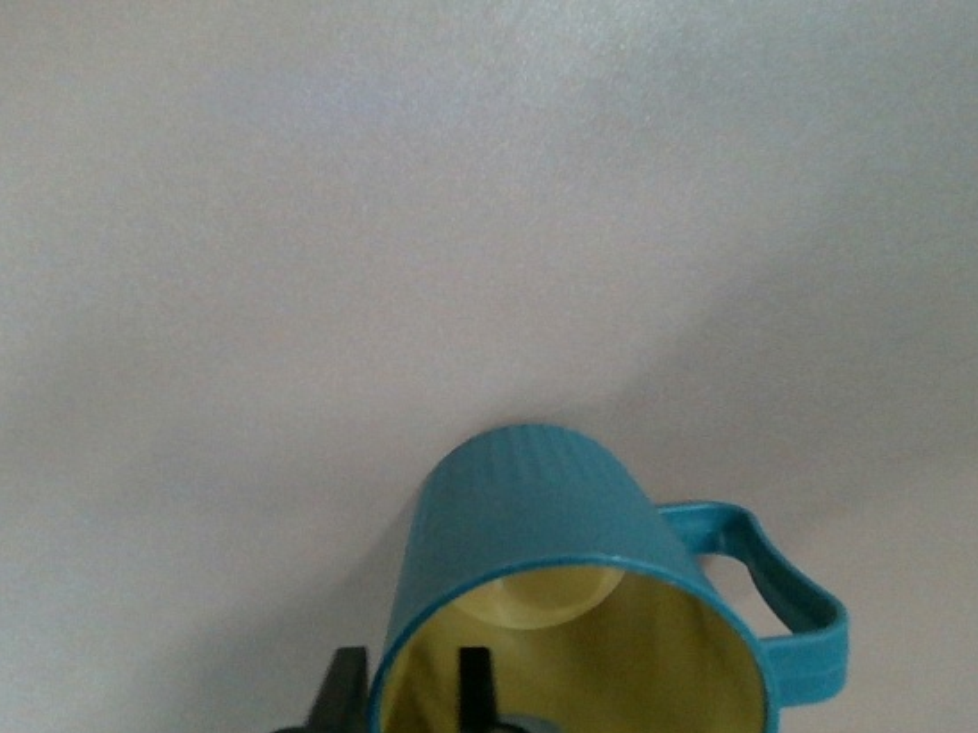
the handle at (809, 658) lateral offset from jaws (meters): right 0.08
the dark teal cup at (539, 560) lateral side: right
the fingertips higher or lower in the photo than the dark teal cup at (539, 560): lower
